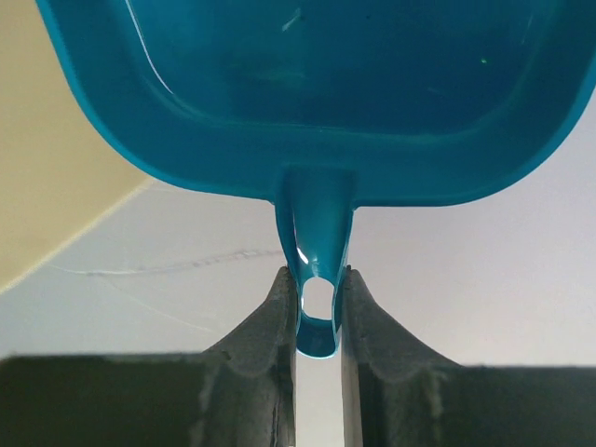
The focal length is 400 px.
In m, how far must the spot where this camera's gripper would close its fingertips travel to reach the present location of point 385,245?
0.060

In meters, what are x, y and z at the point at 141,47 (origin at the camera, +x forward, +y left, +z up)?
(0.107, 0.041, 0.046)

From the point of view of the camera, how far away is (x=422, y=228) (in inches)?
7.53

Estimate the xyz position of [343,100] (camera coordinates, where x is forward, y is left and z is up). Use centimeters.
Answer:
(10.9, -1.2, 3.4)

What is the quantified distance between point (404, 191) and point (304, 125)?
3.5 centimetres

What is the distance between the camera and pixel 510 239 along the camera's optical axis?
0.589 feet

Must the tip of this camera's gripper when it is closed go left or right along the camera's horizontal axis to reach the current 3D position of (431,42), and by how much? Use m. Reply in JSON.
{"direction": "right", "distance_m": 0.024}

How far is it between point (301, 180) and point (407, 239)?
0.347 ft

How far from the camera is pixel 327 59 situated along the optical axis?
0.106 m

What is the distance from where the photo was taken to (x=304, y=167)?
105 millimetres

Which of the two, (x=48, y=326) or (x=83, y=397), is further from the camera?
(x=48, y=326)

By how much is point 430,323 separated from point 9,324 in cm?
28.3

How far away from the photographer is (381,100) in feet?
0.348

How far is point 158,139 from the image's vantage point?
105 mm

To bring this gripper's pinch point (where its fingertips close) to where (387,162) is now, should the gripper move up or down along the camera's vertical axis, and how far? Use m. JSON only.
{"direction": "up", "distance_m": 0.033}

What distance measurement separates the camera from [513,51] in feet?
0.305

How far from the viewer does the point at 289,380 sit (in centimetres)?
7.2

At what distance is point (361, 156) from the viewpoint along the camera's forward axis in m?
0.105

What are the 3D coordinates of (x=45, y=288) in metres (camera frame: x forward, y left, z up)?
(0.275, 0.166, -0.043)

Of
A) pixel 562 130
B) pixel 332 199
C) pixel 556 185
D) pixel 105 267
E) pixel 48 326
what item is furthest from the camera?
pixel 48 326

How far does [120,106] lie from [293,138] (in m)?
0.044

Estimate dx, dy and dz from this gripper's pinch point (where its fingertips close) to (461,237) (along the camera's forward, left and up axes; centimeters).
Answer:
(3.7, -6.9, 1.0)

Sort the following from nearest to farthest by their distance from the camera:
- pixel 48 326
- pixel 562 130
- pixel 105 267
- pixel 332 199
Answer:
pixel 562 130
pixel 332 199
pixel 105 267
pixel 48 326

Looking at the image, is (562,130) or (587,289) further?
(587,289)

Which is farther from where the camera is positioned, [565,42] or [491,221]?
[491,221]

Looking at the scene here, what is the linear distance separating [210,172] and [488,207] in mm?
134

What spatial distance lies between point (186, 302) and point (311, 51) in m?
0.177
